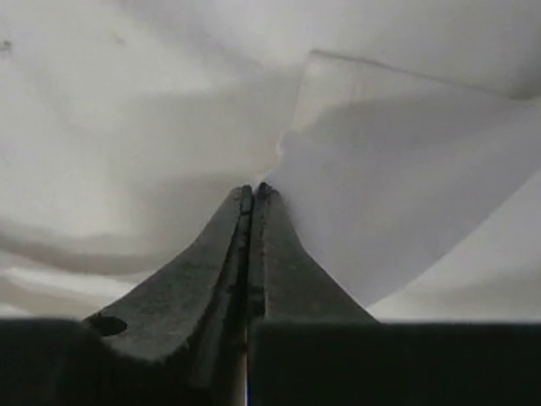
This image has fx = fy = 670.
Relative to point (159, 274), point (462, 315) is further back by 12.3 cm.
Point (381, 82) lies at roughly 19.8 cm from the camera.
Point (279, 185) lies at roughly 21.2 cm from the camera.
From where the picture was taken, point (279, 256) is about 10.5 cm away.
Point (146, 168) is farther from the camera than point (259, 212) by 8.9 cm.
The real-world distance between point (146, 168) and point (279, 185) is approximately 4.5 cm.
